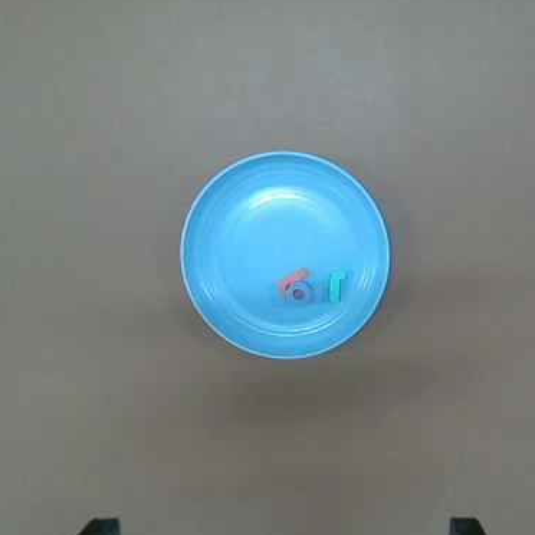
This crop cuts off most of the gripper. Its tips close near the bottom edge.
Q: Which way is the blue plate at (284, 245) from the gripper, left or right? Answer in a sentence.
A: Relative to my fingers, the blue plate at (284, 245) is on my left.
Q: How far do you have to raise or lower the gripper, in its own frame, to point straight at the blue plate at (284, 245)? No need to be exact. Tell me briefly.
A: It's 10 cm up.
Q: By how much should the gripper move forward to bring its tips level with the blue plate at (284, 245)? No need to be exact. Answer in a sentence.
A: To be level with the blue plate at (284, 245), the gripper must still advance 39 cm.
